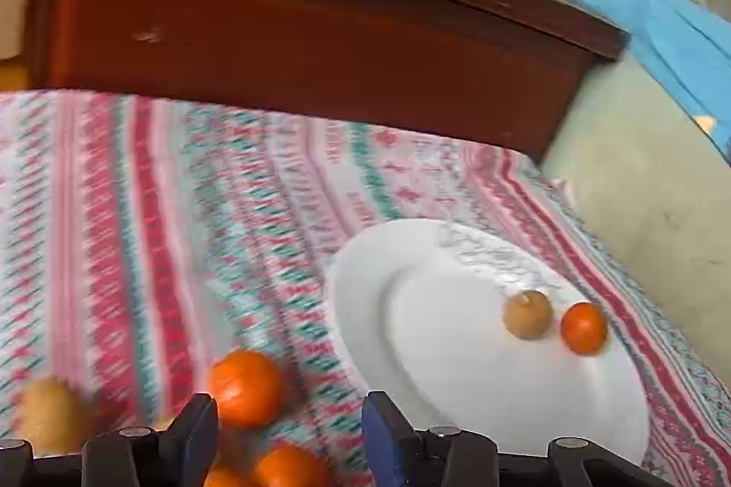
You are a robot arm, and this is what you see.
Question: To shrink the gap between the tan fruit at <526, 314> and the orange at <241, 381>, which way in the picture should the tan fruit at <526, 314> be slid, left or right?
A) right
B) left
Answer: B

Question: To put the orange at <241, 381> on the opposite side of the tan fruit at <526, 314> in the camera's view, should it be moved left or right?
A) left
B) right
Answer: B

